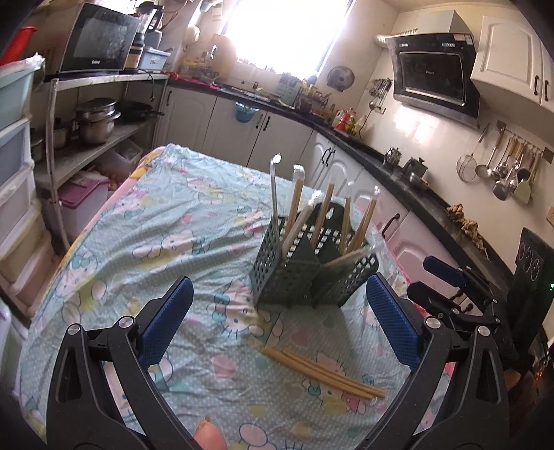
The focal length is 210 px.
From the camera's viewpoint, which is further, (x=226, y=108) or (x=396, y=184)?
(x=226, y=108)

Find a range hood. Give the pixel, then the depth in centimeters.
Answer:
[432, 86], 93.0 centimeters

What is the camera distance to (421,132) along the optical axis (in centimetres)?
119.2

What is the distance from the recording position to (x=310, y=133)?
165.6 cm

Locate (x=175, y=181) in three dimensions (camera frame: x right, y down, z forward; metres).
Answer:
(-0.251, -0.097, 0.482)

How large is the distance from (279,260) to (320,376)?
0.18m

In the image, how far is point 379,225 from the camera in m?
0.82

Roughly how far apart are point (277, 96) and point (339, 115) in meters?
0.65

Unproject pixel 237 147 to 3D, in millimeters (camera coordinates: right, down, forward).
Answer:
(-316, -592, 1650)

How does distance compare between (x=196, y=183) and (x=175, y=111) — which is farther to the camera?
(x=175, y=111)

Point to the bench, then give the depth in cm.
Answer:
(138, 242), 29.4 cm

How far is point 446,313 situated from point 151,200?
49.5 centimetres

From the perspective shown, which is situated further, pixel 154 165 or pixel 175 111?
pixel 175 111

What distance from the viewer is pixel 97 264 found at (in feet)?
0.73

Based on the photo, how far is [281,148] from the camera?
1706 mm

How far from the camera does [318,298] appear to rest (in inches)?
13.18

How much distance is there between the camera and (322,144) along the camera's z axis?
4.756 feet

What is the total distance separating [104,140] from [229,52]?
4.914ft

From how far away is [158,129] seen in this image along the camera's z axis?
1.42 meters
